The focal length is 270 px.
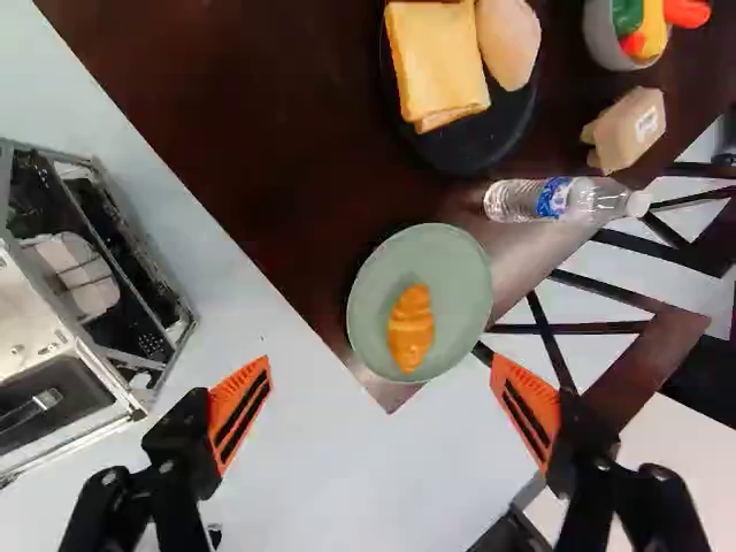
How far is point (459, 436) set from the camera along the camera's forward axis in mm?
1757

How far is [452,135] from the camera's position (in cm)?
37.7

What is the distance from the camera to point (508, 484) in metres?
2.173

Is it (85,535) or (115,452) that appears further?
(115,452)

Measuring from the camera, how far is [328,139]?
1.063ft

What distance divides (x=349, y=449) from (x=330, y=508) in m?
0.412

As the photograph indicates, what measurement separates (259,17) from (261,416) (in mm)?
1321

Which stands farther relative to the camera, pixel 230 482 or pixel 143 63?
pixel 230 482

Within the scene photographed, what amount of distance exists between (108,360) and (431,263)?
0.599m

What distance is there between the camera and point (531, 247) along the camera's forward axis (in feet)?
1.631

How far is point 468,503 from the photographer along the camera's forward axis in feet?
6.680

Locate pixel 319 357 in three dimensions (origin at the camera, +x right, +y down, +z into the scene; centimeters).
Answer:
(-26.6, 29.6, 122.2)

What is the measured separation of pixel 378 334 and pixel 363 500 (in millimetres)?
1683

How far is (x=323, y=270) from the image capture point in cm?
36.5

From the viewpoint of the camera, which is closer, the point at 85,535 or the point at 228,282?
the point at 85,535

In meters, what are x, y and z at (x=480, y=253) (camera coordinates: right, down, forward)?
(0.161, -0.059, 0.438)

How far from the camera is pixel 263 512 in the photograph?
1376 mm
